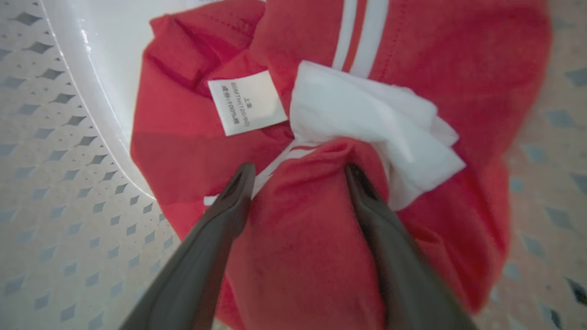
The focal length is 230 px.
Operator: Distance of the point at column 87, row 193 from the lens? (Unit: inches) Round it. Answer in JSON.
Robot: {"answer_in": 4}
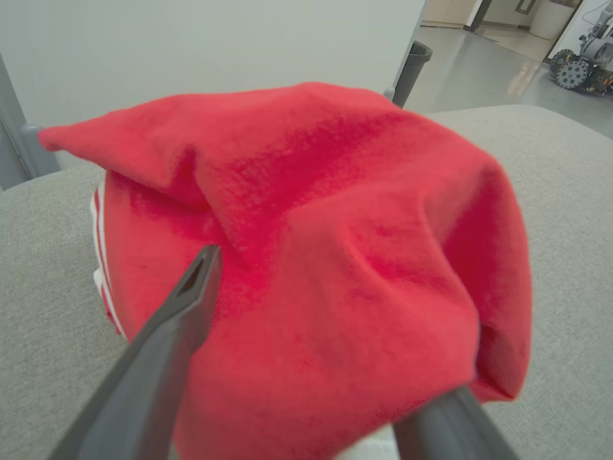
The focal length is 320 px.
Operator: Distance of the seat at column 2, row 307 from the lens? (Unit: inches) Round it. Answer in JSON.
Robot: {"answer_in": 7}
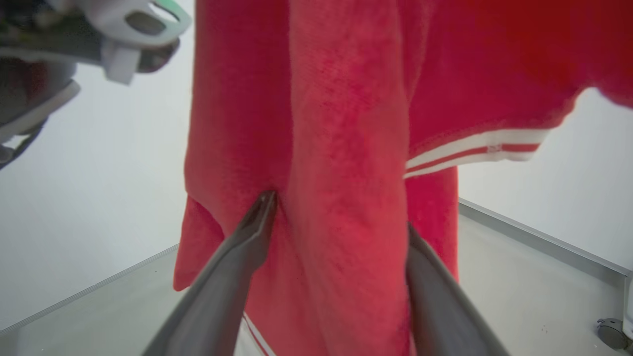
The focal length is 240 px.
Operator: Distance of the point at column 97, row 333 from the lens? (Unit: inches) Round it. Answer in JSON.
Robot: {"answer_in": 18}
